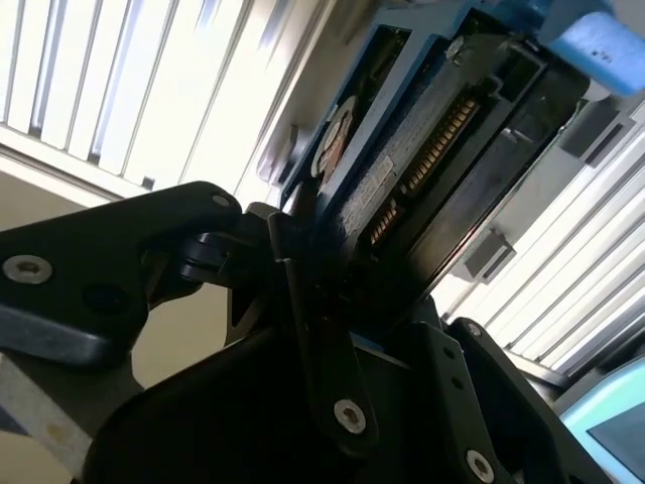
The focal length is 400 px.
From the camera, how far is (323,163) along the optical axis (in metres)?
0.160

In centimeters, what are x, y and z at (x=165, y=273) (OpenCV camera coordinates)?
(-3.7, 0.7, 9.3)

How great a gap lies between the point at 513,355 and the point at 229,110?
348 mm

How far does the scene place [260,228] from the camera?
11.1 cm

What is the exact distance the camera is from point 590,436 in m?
0.396

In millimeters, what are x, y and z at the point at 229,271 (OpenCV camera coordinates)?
(-24, 7, 102)

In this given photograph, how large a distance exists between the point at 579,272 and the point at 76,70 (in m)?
0.419

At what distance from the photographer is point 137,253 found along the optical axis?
0.077 m

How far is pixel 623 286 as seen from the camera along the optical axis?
0.354 meters

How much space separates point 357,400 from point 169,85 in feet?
0.851

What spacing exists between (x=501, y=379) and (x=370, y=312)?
0.037 metres

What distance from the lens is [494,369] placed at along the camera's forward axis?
10.2 centimetres

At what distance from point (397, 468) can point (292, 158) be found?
23.8 centimetres

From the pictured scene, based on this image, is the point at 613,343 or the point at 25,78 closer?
the point at 25,78

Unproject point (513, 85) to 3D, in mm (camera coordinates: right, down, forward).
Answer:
(40, -34, 83)

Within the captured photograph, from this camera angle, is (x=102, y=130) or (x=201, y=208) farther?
(x=102, y=130)

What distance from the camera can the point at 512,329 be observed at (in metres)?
0.376

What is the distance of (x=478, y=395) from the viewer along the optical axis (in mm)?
101

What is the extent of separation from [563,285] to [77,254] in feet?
1.260

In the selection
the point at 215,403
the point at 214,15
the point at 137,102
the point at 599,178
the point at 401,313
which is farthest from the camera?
the point at 599,178

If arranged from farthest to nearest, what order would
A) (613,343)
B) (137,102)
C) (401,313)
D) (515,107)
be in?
(613,343) > (137,102) > (401,313) > (515,107)

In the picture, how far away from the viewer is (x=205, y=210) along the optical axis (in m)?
0.097

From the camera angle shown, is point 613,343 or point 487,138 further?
point 613,343
